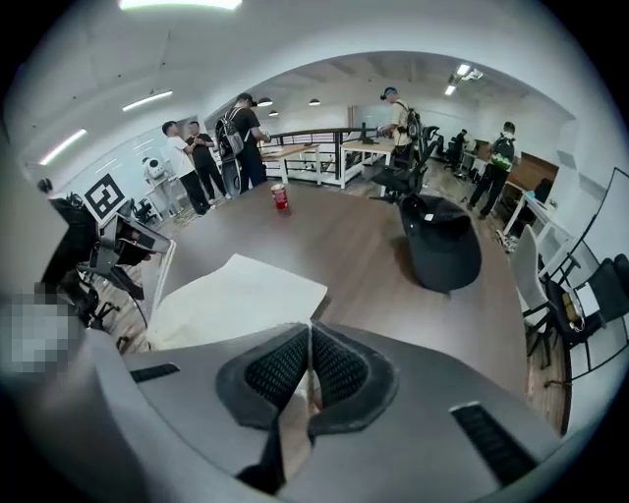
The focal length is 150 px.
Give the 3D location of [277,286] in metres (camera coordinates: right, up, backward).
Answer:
(-0.074, -0.080, -0.303)

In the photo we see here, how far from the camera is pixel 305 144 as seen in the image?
2.171 m

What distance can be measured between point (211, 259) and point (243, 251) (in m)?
0.101

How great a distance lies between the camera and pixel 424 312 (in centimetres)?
23.0

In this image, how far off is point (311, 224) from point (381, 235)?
215 millimetres

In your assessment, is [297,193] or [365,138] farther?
[365,138]

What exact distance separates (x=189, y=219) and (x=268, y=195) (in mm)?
2769

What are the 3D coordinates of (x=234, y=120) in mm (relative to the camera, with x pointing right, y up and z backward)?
(-799, 1308, -1128)

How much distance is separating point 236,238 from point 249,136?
4.809ft

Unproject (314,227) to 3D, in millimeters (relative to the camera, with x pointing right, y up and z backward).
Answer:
(7, 64, -451)

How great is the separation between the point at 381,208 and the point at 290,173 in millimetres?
3251

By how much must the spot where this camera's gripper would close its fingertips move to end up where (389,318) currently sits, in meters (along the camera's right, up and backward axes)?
(0.145, -0.074, -0.129)

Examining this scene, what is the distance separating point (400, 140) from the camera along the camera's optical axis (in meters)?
1.654

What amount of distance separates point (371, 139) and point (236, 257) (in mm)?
2678

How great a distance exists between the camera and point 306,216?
0.498 m

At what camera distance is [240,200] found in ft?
2.196

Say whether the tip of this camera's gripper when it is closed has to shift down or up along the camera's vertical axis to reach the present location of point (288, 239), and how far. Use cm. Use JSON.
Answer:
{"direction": "up", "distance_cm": 7.9}

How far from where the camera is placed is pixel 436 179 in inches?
112.34

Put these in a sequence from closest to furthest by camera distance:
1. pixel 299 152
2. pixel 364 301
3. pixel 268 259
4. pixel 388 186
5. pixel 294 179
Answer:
pixel 364 301
pixel 268 259
pixel 388 186
pixel 299 152
pixel 294 179

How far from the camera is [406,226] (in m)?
0.350

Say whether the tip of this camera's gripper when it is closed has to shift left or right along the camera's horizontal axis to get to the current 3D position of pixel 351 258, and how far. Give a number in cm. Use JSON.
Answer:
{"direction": "right", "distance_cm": 9.9}

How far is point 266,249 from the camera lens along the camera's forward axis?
1.306 feet

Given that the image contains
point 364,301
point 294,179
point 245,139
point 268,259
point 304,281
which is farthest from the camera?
point 294,179

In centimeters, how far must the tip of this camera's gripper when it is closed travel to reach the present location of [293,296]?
18.3

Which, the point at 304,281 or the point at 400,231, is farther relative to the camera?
the point at 400,231

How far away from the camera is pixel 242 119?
1.137m

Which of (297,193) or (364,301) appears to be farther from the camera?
(297,193)
